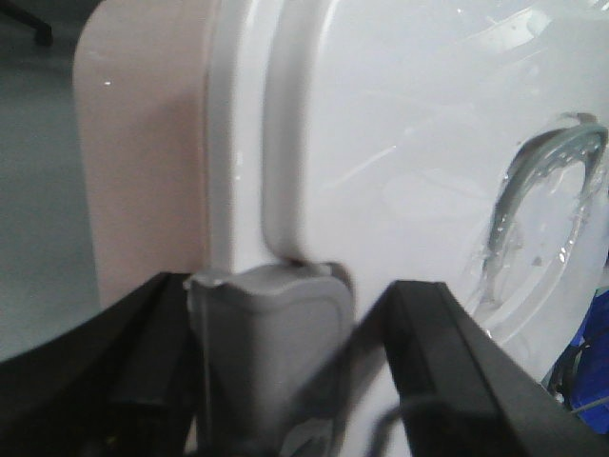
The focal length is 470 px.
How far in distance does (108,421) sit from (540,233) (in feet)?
0.708

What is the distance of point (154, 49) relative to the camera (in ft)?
0.300

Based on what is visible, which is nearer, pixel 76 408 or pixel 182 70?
pixel 76 408

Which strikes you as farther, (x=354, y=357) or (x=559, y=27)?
(x=559, y=27)

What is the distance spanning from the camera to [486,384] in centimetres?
7.4

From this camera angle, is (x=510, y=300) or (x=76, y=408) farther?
(x=510, y=300)

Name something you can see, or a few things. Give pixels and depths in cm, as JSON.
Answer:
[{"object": "glossy lid", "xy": [408, 161], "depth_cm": 11.7}, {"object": "small grey latch", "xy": [271, 353], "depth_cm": 9.2}]

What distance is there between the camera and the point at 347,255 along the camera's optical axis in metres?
0.105

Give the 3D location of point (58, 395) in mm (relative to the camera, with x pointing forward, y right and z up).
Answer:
(63, -31, -25)

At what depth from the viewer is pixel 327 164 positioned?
0.308 ft

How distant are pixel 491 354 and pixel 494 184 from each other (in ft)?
0.320

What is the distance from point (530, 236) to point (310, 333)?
0.157 metres

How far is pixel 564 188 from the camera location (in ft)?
0.737

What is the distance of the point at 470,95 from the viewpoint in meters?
0.132

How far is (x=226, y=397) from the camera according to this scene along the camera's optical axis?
0.097 meters

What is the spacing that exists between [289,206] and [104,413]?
1.85 inches

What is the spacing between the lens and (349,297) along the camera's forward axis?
0.346 ft

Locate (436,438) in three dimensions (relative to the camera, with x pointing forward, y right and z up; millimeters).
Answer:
(76, 23, -37)
